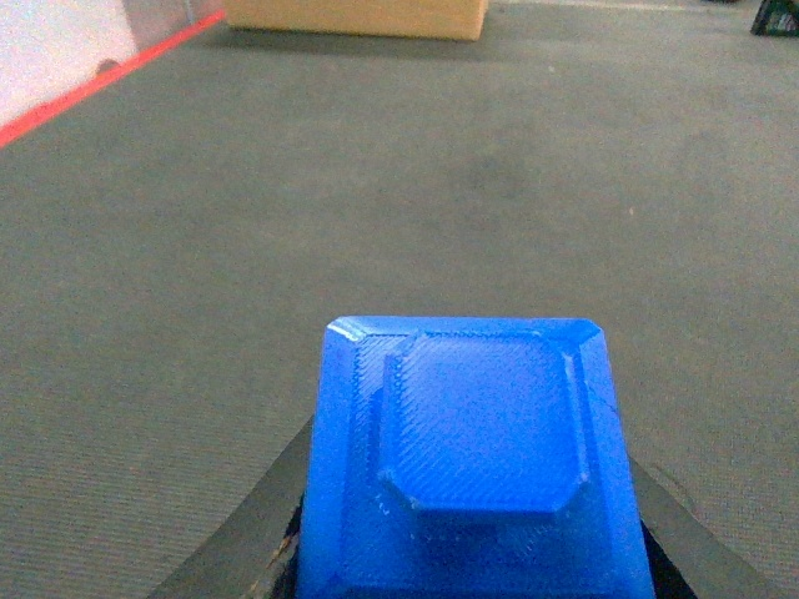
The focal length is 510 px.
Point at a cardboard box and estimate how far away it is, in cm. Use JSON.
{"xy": [447, 19], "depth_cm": 84.8}
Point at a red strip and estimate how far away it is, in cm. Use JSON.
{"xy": [45, 111], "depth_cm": 65.3}
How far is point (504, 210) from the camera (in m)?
0.454
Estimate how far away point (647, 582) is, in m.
0.061
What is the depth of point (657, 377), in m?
0.306
